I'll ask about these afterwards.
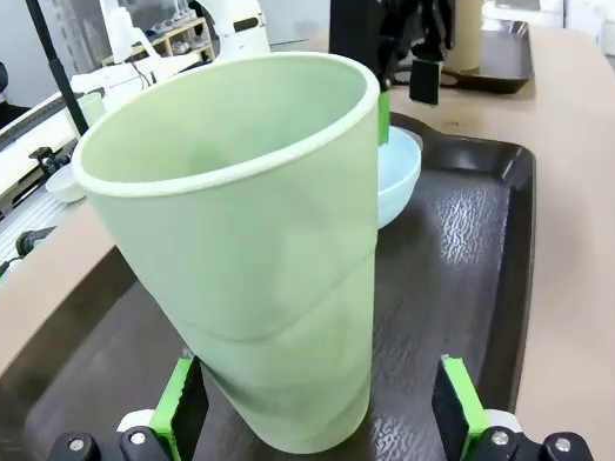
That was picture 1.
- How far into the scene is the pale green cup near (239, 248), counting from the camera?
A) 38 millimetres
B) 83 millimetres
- B
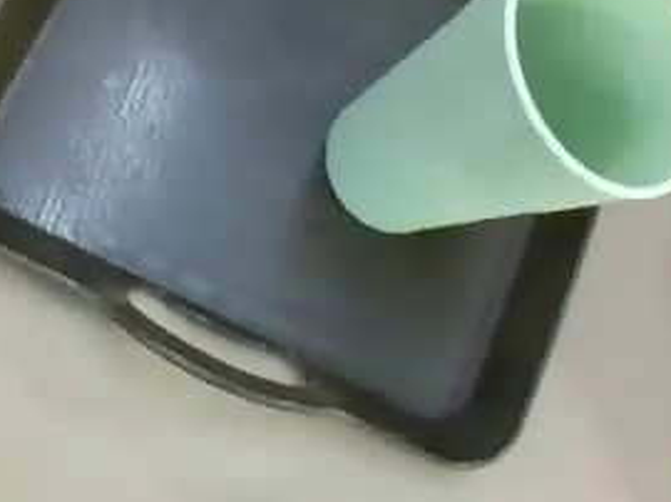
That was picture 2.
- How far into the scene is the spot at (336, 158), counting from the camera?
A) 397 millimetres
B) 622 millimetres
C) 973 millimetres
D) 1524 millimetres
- A
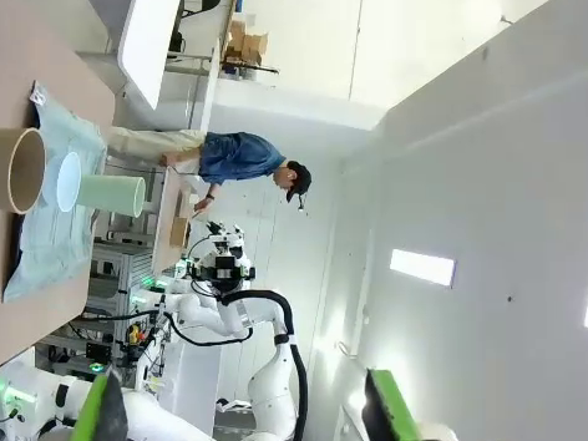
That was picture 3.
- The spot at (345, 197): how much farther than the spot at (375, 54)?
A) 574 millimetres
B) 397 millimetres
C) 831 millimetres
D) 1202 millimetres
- C
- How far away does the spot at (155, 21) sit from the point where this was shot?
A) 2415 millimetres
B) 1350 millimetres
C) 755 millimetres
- B
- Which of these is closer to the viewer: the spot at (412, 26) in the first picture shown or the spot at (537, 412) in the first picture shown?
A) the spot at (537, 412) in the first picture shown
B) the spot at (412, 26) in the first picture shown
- A
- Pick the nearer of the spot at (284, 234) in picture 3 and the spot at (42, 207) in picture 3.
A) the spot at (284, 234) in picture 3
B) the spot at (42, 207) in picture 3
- B
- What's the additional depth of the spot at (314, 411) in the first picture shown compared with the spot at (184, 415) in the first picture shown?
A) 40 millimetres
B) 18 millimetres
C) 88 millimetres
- A
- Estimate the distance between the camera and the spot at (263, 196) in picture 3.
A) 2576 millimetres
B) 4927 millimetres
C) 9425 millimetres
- B
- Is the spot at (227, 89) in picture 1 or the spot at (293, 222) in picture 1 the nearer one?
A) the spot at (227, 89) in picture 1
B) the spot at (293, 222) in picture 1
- B
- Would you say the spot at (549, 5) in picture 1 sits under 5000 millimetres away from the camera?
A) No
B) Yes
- B
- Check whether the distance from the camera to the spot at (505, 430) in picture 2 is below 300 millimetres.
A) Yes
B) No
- B
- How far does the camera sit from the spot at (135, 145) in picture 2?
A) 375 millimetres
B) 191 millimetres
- A
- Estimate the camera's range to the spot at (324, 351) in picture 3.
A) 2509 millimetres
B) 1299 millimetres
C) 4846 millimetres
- C
